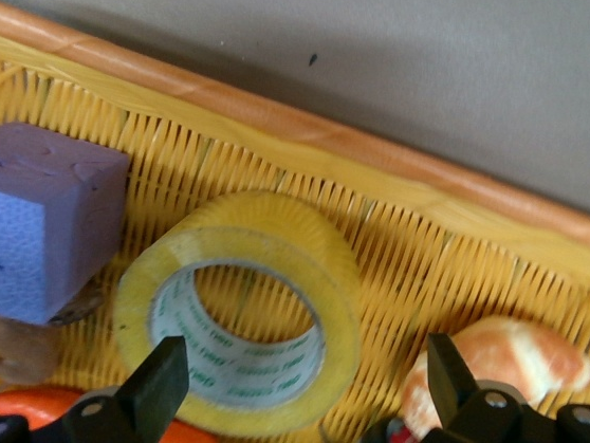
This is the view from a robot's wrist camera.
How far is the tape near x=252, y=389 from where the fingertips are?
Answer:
2.6 inches in a straight line.
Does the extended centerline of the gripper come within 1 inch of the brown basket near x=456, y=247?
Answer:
No
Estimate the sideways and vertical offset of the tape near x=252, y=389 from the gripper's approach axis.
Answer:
Shift 1.2 inches left and 1.8 inches down.
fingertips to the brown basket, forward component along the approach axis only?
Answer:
About 1.8 inches.
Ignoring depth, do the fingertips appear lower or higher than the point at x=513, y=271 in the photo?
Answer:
In the photo, the fingertips appear lower than the point at x=513, y=271.
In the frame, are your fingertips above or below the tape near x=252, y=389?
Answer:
The fingertips appear above the tape near x=252, y=389 in the frame.
